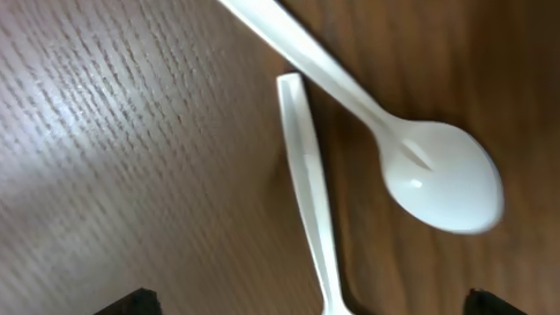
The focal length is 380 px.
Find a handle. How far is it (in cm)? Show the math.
Location: (303, 154)
Edges: (296, 195), (326, 189)
Size in the image = sqrt((326 - 296)^2 + (195 - 189)^2) = 31 px
Real size: about 1.2 cm
Distance = focal length * real size / size in the image = 380 * 1.2 / 31 = 14.7 cm
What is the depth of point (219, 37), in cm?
12.7
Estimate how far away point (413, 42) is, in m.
0.132
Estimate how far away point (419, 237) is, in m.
0.162
